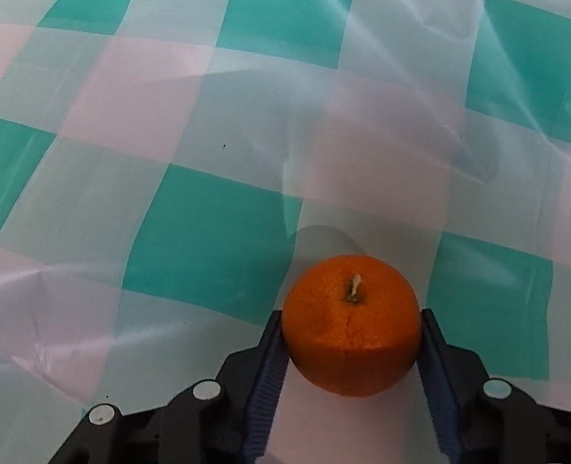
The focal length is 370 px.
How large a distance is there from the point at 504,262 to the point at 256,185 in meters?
0.108

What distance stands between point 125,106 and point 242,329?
0.107 metres

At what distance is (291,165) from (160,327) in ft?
0.267

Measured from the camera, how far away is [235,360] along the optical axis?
0.307ft

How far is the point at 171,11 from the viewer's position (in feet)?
0.474

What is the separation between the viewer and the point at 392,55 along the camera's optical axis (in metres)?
0.133

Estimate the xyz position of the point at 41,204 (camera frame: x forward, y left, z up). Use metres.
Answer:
(0.120, 0.097, 0.010)

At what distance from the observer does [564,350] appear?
113mm

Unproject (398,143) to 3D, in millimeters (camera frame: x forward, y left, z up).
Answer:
(143, -46, 37)

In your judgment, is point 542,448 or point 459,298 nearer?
point 542,448

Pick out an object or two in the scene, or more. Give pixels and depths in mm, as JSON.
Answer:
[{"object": "orange", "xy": [353, 325], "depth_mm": 96}]

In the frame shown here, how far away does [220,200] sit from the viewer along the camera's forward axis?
0.465 feet

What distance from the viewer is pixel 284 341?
10.9 centimetres

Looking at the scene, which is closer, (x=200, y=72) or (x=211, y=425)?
(x=211, y=425)

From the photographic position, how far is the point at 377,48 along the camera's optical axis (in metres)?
0.133

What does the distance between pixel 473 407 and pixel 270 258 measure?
0.091m

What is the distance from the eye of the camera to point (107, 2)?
14.8 cm

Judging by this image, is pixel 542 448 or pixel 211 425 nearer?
pixel 542 448
